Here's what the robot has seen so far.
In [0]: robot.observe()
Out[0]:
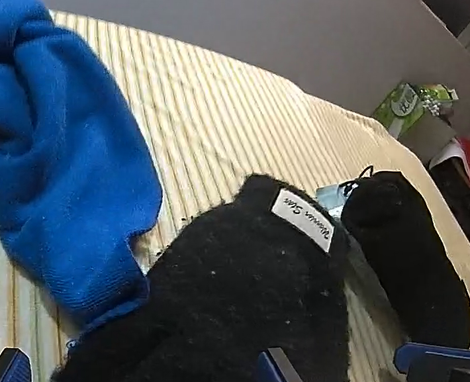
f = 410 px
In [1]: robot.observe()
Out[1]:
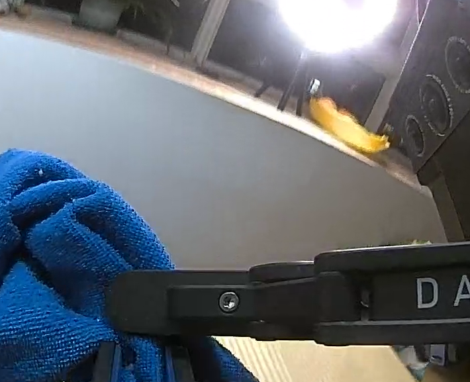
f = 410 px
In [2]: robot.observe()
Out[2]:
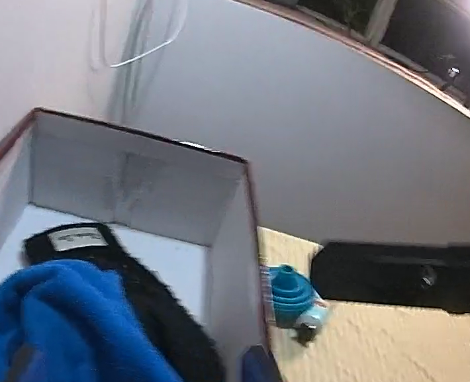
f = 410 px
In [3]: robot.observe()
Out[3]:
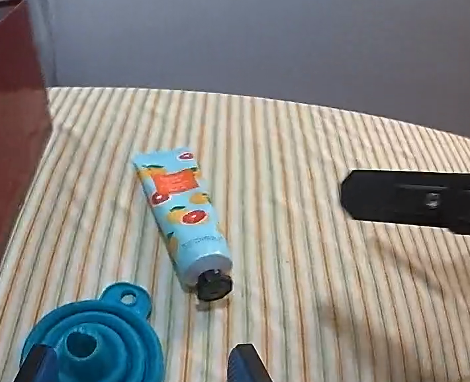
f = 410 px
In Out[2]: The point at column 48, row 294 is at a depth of 18.2 cm.
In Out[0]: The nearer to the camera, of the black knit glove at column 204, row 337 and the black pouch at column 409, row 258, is the black knit glove.
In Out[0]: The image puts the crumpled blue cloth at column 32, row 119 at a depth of 15.4 cm.
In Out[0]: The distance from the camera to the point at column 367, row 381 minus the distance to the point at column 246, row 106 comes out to -12.5 cm.
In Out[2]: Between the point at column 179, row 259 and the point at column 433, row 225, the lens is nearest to the point at column 179, row 259.
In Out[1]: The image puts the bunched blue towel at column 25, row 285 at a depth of 10.2 cm.
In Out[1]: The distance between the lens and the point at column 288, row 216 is 92.7 cm.
